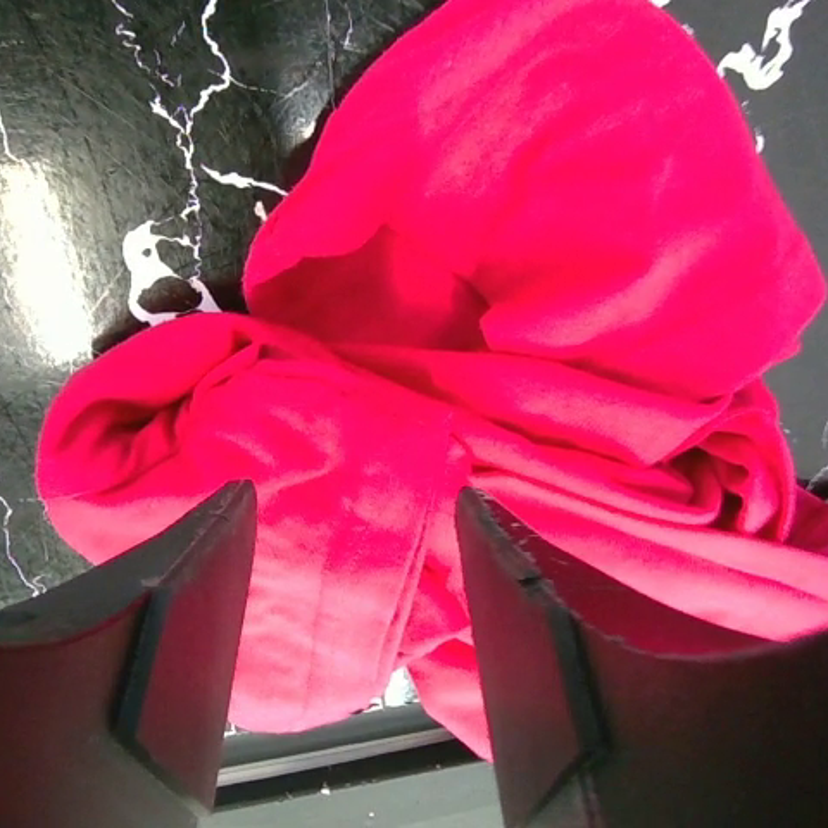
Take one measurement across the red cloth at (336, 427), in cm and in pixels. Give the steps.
Real size ≈ 20.8 cm
Endpoints: (61, 532), (808, 250)
Size in the image = sqrt((808 - 61)^2 + (532 - 250)^2) = 798 px
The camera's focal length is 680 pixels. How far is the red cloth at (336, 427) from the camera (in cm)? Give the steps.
Distance = focal length * real size / size in the image = 680 * 20.8 / 798 = 17.7 cm
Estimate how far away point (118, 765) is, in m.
0.07
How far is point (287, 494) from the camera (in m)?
0.17
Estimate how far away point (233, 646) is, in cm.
12.7
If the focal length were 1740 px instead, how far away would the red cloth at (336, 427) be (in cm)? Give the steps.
Distance = focal length * real size / size in the image = 1740 * 20.8 / 798 = 45.4 cm
